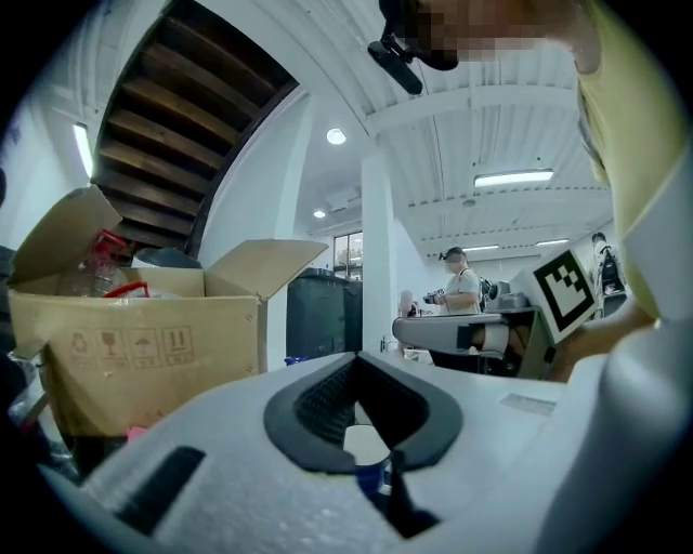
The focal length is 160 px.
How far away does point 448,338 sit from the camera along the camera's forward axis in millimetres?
129

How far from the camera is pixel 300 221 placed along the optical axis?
6.55 meters

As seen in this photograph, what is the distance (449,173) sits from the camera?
73.80 inches

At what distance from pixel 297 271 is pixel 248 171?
1.25 m

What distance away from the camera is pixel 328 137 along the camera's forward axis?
3.04m

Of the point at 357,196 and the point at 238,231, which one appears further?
the point at 357,196

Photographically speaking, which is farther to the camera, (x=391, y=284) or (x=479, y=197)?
(x=479, y=197)

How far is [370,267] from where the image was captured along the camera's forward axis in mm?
1325

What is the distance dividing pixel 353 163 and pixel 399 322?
4507mm

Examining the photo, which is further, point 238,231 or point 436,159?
point 436,159

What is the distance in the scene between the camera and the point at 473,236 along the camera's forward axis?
141.07 inches

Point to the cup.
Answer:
(363,442)

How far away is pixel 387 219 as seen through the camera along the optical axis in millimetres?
1322

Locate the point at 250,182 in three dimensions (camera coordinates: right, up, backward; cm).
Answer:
(-69.6, 65.5, -96.1)

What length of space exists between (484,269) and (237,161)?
5852 mm

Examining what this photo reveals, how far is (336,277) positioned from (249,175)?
3.334 ft

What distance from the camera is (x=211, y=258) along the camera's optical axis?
1.16 m

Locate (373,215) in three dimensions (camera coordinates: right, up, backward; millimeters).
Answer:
(210, 525, -1393)
